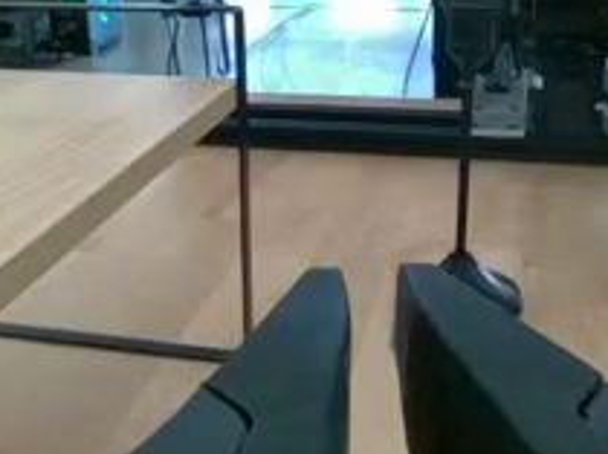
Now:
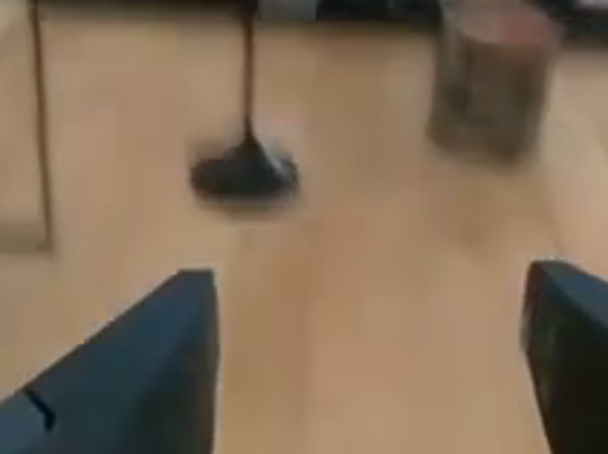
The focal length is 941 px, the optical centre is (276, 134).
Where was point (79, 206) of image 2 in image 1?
hidden
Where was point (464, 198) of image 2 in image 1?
out of view
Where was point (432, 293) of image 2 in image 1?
out of view
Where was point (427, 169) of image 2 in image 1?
out of view
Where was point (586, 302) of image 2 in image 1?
on the gripper
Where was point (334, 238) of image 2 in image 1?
hidden
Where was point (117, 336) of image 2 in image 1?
on the gripper
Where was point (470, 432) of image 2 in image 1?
out of view
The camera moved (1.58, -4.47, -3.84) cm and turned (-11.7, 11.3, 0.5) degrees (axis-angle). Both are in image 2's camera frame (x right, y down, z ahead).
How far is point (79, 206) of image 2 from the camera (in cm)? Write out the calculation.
In image 1: hidden, so can't triangulate
Estimated depth: about 54.3 cm
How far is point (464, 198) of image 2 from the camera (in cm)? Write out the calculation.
In image 1: out of view, so can't triangulate
Estimated depth: about 57.1 cm
